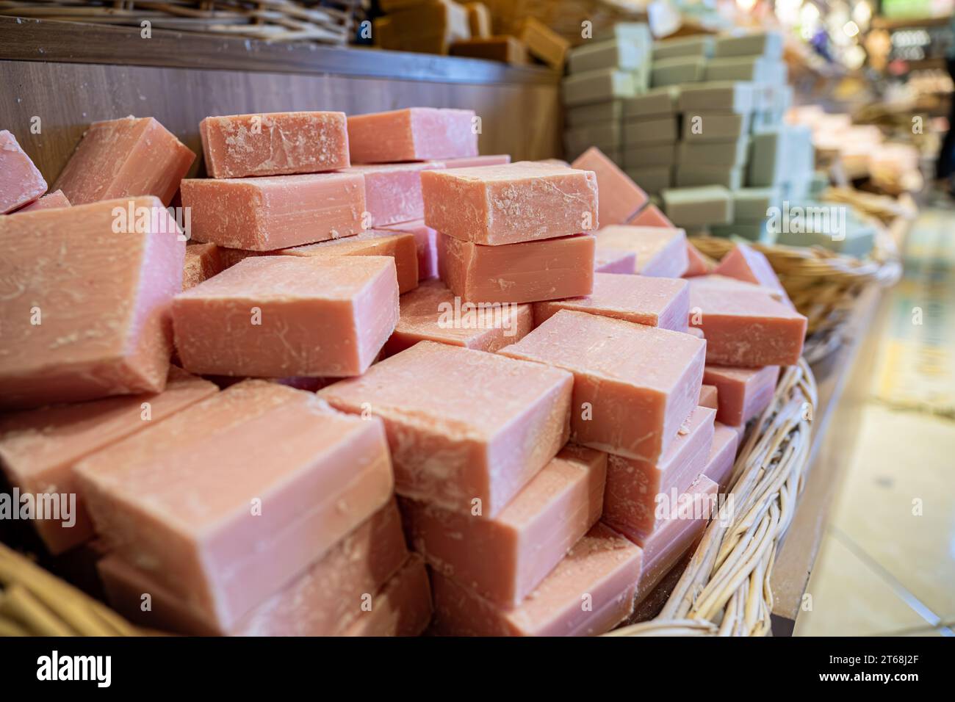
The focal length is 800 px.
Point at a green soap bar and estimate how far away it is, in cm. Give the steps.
Pixel: (697, 205)
Opposite edges: (662, 204), (732, 206)
Apparent size = √((732 - 662)² + (206 - 204)²) = 70 px
Real size ≈ 7.0 cm
Distance from the camera = focal length × real size / apparent size = 800 × 7.0 / 70 = 80.0 cm
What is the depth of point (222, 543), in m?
0.31
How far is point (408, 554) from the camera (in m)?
0.39
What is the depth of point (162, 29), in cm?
51.3
